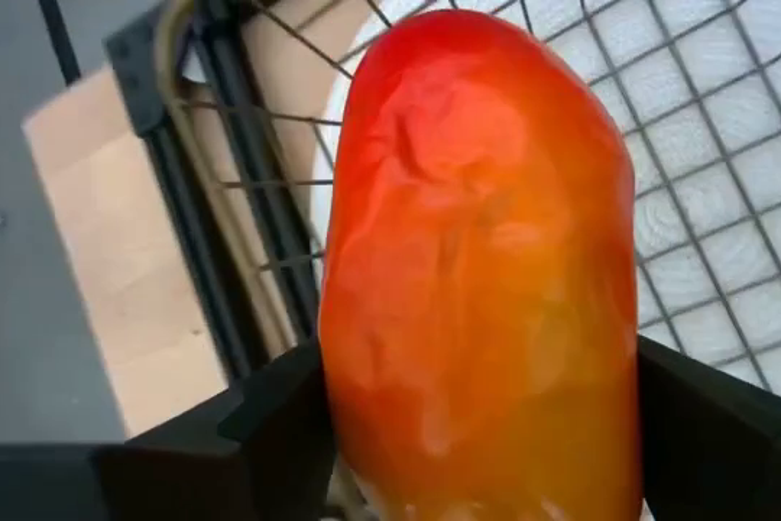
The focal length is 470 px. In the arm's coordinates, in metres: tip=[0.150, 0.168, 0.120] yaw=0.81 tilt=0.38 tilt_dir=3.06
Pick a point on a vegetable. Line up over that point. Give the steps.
Vegetable: pixel (478, 320)
Where the gripper would land: (472, 346)
Error right in the picture ≈ 0.007 m
Error up in the picture ≈ 0.013 m
Picture right, in the arm's axes = (cos(yaw), sin(yaw)) = (cos(0.81), sin(0.81)) = (0.689, 0.724)
Picture up, in the arm's axes = (-sin(yaw), cos(yaw)) = (-0.724, 0.689)
Move = error right × picture right + error up × picture up = 0.007 × (0.689, 0.724) + 0.013 × (-0.724, 0.689) = (-0.005, 0.014) m
Target = tip + move = (0.150, 0.168) + (-0.005, 0.014) = (0.145, 0.182) m
Length of the move = √((-0.005)² + 0.014²) = 0.015 m
Lined up to begin with (within 0.02 m)? 0.015 < 0.02, so yes
